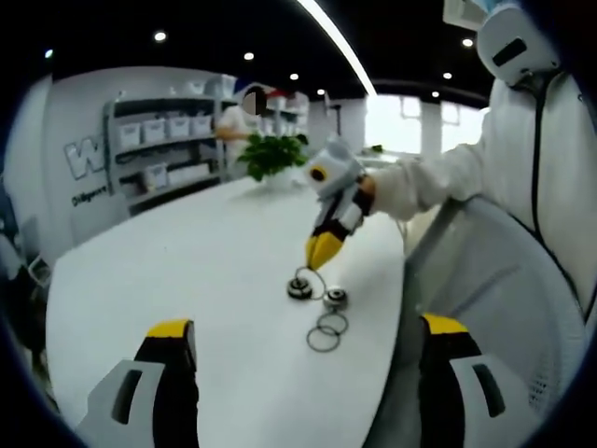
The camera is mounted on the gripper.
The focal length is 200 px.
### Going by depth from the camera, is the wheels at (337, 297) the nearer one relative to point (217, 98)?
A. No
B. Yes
B

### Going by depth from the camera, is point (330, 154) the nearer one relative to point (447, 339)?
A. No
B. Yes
A

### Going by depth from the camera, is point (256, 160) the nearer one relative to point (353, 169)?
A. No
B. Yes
A

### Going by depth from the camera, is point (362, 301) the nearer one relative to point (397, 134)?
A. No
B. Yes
B

